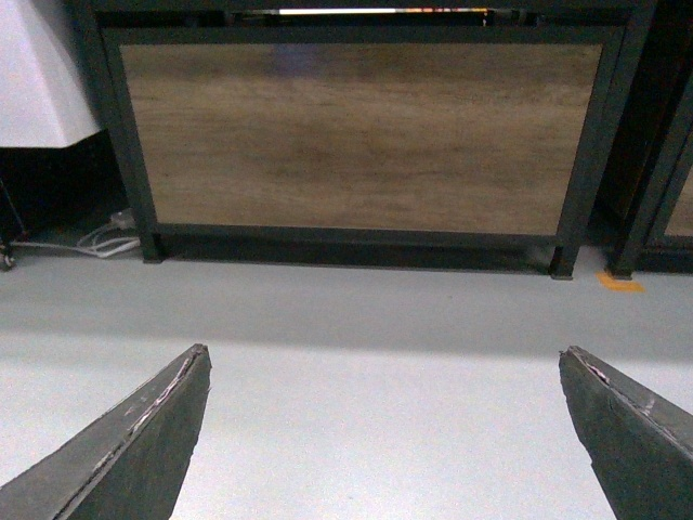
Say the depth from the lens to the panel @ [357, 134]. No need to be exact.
It's about 92 cm away.
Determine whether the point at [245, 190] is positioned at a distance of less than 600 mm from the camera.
No
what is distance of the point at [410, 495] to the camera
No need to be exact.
Roughly 60 cm from the viewpoint.
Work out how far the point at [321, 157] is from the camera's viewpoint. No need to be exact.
95 cm from the camera.
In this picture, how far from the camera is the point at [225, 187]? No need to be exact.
101 cm, roughly.
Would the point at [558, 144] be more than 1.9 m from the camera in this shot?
No
